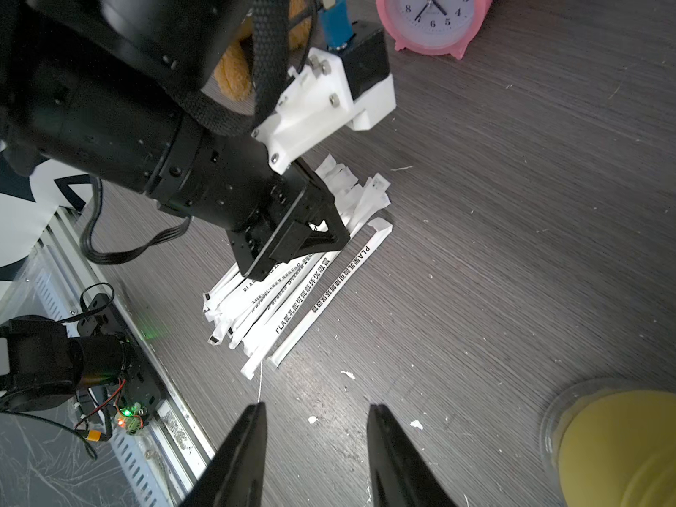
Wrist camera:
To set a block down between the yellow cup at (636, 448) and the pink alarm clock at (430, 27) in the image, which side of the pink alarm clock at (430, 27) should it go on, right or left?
right
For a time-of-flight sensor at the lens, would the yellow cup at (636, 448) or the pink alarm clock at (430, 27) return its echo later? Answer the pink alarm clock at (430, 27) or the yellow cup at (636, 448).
the pink alarm clock
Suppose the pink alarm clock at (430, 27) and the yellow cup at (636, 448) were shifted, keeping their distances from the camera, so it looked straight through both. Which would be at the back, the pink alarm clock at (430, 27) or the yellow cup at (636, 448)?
the pink alarm clock
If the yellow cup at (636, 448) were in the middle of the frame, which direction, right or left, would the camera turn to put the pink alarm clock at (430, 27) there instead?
left
